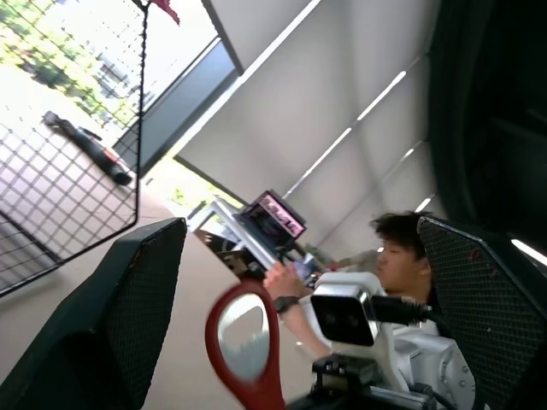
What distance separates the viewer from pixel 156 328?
0.256 feet

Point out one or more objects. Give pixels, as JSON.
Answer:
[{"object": "grey ceiling", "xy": [342, 102]}]

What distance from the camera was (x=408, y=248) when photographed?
2.950ft

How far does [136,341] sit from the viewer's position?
0.222 feet

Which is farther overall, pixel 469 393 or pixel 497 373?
pixel 469 393

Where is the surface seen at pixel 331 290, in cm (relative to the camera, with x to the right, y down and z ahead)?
(3.6, 5.5, 21.2)

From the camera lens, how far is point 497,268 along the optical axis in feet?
0.222

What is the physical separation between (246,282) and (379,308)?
0.095 metres

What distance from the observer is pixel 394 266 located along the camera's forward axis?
907mm

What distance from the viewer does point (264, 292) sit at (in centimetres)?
16.8

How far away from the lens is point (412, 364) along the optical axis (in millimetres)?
262

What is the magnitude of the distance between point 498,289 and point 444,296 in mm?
23

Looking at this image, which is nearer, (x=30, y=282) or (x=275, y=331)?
(x=275, y=331)

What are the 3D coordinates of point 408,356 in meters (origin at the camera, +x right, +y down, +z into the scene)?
(0.107, 0.122, 0.266)

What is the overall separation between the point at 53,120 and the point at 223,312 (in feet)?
1.856

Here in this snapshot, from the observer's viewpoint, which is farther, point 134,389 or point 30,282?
point 30,282

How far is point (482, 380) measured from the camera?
72 millimetres

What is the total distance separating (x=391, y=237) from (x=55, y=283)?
81.2cm
